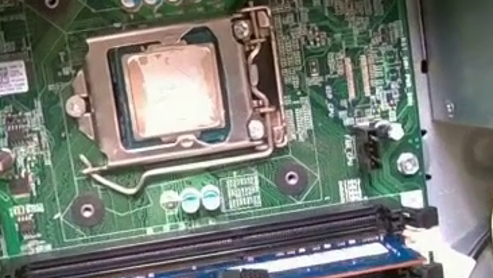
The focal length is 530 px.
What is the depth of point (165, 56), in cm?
18.5
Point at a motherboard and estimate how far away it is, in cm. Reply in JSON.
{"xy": [113, 18], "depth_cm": 18.6}
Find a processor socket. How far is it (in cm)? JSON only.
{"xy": [186, 96], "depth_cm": 18.6}
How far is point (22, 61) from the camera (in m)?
0.187
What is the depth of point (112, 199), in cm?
19.2
